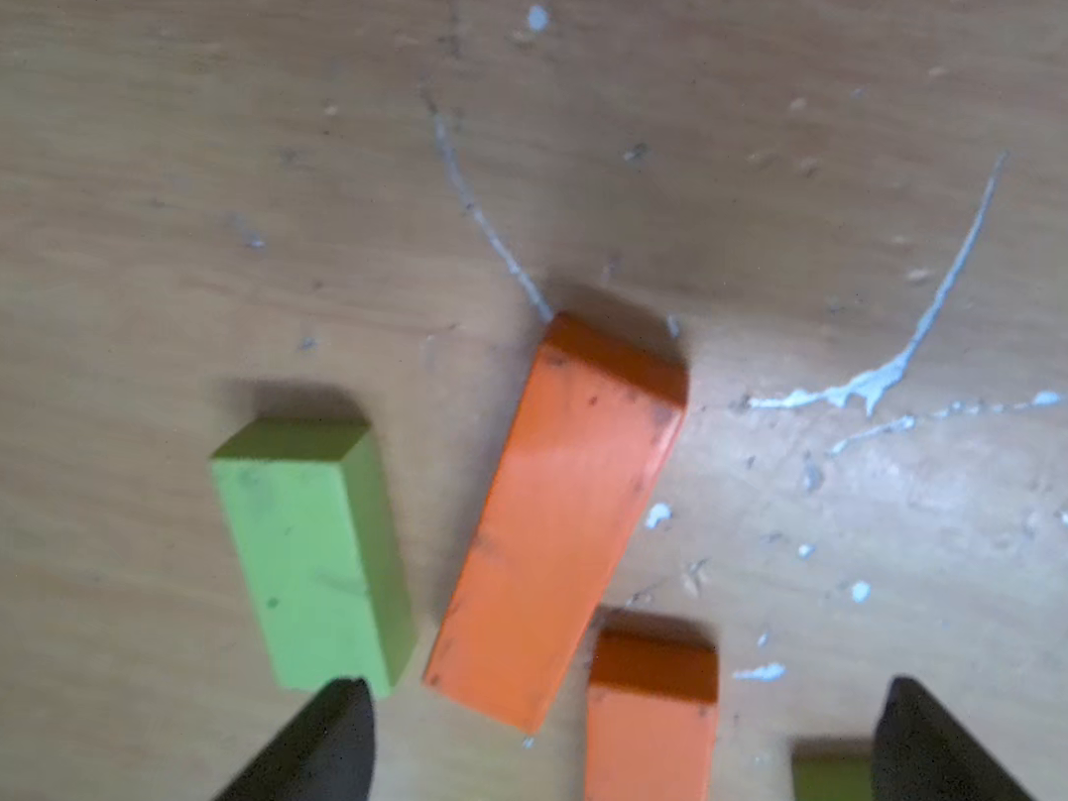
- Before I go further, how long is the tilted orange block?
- 9.4 cm
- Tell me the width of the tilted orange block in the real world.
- 2.9 cm
